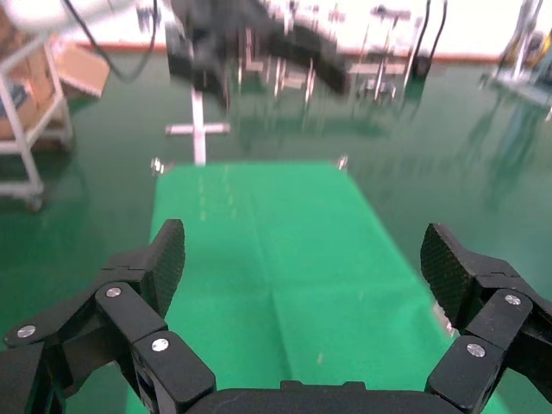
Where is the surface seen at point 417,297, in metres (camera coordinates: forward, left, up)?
(0.700, -0.266, -0.170)

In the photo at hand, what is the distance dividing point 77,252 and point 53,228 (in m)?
0.196

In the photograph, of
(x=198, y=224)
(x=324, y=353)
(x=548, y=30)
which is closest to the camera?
(x=324, y=353)

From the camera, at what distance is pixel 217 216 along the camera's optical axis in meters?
0.923

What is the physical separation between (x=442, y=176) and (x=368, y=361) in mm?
1698

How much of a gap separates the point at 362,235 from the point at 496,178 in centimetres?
156.5

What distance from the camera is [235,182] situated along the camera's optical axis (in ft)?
3.399

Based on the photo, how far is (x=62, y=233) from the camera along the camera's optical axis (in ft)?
4.856

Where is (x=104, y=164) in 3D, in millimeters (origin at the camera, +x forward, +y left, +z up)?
(1885, 853, 213)

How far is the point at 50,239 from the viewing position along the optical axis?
1449 mm

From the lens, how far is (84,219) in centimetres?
154.7

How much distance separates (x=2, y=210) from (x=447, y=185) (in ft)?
6.902

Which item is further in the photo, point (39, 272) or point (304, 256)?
point (39, 272)

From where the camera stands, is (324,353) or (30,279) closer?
(324,353)

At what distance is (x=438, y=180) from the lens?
79.81 inches

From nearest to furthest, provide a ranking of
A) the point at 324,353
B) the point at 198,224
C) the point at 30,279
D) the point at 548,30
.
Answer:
the point at 324,353, the point at 198,224, the point at 30,279, the point at 548,30

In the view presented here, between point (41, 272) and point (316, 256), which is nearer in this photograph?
point (316, 256)

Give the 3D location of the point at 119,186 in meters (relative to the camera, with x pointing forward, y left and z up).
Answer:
(1.737, 0.719, 0.093)

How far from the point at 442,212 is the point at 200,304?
146.2cm

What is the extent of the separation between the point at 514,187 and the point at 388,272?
1.603 m

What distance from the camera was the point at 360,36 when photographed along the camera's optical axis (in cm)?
305.5

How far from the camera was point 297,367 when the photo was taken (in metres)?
0.602

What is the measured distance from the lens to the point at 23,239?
4.741 ft
